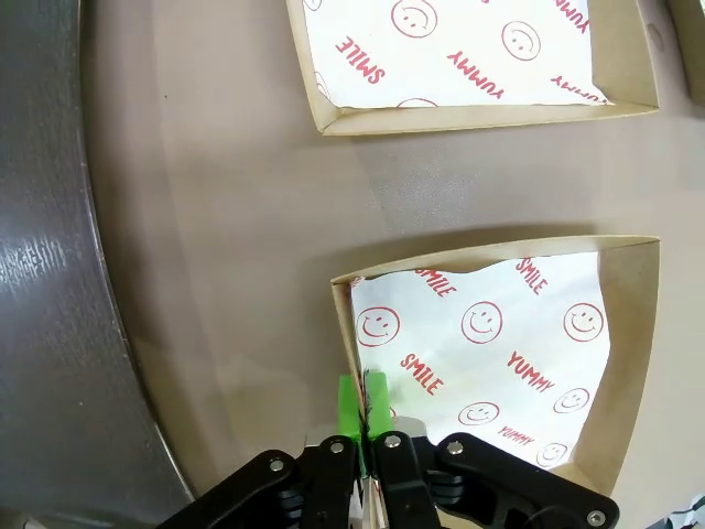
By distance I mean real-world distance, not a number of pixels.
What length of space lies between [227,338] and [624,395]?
17.6 centimetres

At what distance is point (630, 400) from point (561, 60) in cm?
15.0

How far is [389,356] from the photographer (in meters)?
0.15

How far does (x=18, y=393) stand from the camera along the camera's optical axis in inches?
5.99

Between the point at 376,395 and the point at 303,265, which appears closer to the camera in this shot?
the point at 376,395

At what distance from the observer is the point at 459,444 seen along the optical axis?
0.313ft

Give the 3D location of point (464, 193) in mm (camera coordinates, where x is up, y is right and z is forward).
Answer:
(29, 43, 145)

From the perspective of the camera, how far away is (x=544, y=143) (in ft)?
0.47

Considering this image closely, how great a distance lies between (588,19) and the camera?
124 millimetres

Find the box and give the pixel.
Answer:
[485,364]

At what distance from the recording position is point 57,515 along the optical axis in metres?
0.17

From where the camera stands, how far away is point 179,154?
0.447 feet

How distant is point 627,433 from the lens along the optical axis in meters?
0.14

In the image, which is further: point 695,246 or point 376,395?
point 695,246

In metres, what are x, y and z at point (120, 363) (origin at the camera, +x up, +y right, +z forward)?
(-0.040, -0.101, 0.151)

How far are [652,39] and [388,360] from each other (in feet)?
0.67

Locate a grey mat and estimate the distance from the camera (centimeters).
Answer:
(44, 277), 13.9 centimeters

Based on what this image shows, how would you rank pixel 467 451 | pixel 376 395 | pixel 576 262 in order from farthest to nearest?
pixel 576 262 → pixel 376 395 → pixel 467 451

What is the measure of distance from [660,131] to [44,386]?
1.076ft
